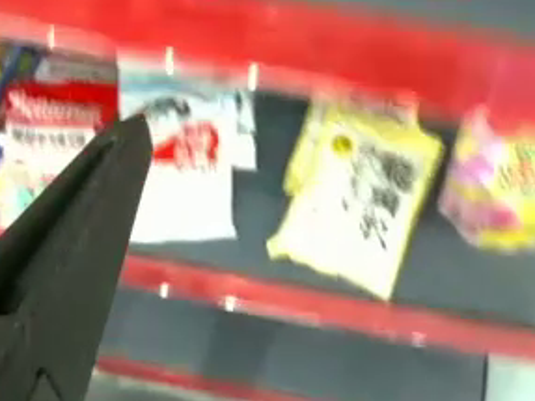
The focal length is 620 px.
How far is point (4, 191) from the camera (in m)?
0.641
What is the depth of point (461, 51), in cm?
25.8
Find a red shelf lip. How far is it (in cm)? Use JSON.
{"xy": [96, 8], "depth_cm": 26.7}
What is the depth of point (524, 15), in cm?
26.7
